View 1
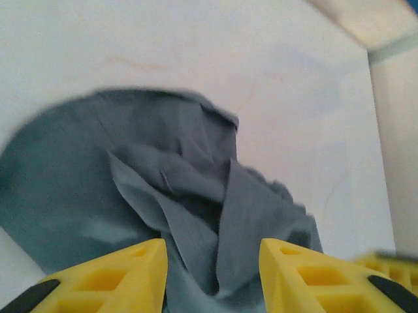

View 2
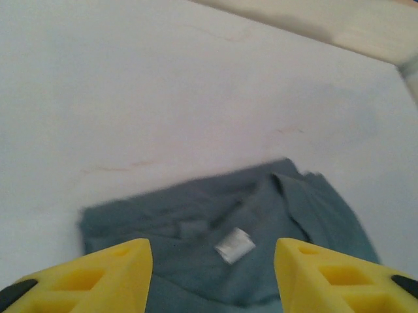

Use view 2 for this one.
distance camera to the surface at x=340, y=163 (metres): 0.394
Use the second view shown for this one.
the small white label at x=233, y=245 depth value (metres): 0.213
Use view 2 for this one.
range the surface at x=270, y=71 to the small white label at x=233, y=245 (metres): 0.300
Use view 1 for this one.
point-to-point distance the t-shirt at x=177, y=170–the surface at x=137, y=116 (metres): 0.081
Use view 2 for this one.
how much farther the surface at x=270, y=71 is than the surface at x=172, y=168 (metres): 0.140
